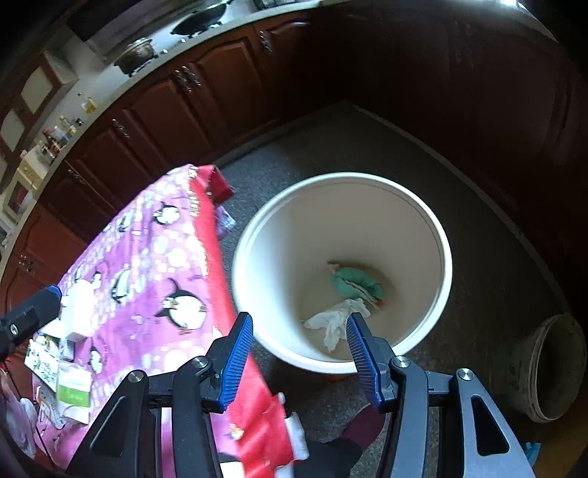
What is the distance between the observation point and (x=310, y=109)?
1.141 m

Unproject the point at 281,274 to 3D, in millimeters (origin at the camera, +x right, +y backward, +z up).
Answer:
(-26, -403, -23)

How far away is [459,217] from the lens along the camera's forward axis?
68.4cm

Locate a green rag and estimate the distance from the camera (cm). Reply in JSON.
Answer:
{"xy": [356, 279], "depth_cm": 46.7}

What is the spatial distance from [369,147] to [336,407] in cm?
109.6

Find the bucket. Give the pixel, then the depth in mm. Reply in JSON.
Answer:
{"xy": [437, 228], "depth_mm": 238}

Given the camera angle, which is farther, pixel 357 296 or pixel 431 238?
pixel 357 296

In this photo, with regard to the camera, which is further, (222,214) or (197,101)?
(197,101)

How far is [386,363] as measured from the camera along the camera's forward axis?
7.3cm

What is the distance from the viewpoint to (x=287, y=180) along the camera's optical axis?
1.024 metres

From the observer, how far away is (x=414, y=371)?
6.6cm

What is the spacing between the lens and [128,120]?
734 millimetres

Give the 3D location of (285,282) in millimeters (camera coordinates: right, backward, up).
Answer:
(-20, -420, -37)

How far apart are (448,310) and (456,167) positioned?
2.019 feet

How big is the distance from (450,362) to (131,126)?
5.355ft

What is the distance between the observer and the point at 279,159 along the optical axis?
1.122 metres

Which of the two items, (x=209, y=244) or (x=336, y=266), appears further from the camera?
(x=336, y=266)

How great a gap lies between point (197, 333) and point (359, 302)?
0.357m

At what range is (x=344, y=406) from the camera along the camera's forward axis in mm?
534

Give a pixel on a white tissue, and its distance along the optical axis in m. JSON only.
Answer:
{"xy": [336, 324], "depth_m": 0.423}
